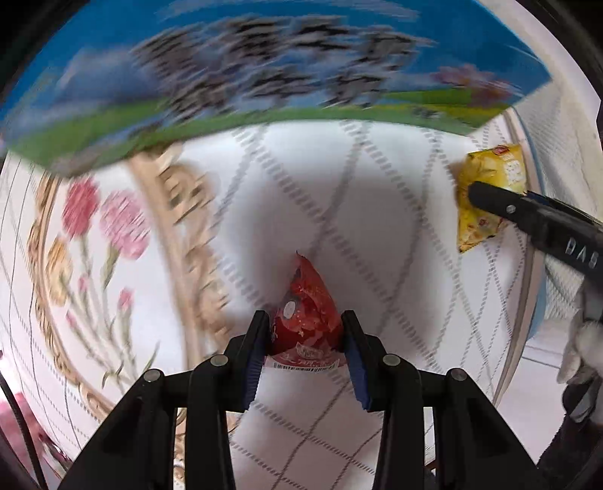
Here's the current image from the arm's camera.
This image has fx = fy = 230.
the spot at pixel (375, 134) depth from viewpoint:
13cm
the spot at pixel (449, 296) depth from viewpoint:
15cm
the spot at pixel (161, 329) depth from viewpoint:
12cm
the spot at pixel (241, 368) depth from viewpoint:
7cm
